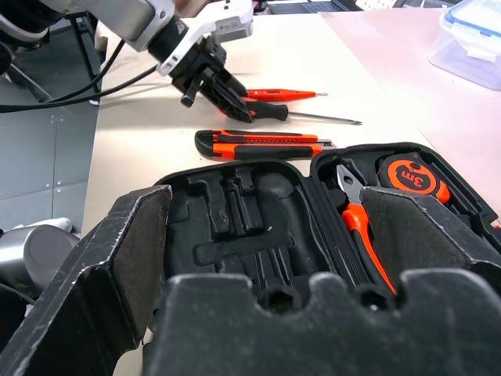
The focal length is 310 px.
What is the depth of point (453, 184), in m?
0.28
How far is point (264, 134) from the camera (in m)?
0.34
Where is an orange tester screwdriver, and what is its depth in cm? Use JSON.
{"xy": [261, 94], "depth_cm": 39.1}
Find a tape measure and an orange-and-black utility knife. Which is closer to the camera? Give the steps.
Tape measure: pixel (402, 171), depth ≈ 28.8 cm
Orange-and-black utility knife: pixel (213, 142), depth ≈ 32.8 cm
Comparison: 28.8 < 32.8
Closer: tape measure
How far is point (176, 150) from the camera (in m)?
0.34
